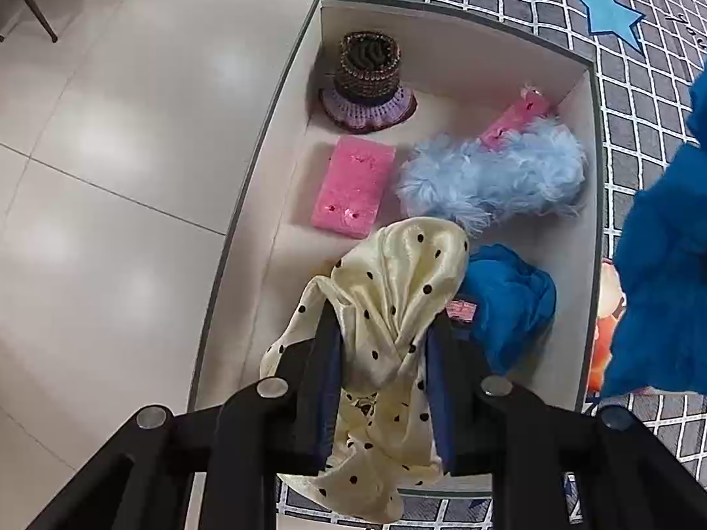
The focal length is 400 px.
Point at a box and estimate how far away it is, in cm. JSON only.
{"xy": [465, 66], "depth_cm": 28.9}
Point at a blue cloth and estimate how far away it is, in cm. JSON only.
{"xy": [513, 296], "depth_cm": 23.2}
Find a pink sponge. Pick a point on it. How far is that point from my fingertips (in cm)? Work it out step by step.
Where the fingertips would meet: pixel (381, 315), depth: about 13.1 cm
Pink sponge: pixel (360, 163), depth: about 28.7 cm
Forward = object depth - fingertip depth = 28.7 - 13.1 = 15.6 cm
Right of the fingertips: about -1.5 cm
Down from the fingertips: about -6.8 cm
Distance = sqrt(forward^2 + right^2 + down^2) = sqrt(15.6^2 + (-1.5)^2 + (-6.8)^2) = 17.1 cm
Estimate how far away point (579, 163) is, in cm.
22.7
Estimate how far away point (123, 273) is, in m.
0.81
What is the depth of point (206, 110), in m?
0.93
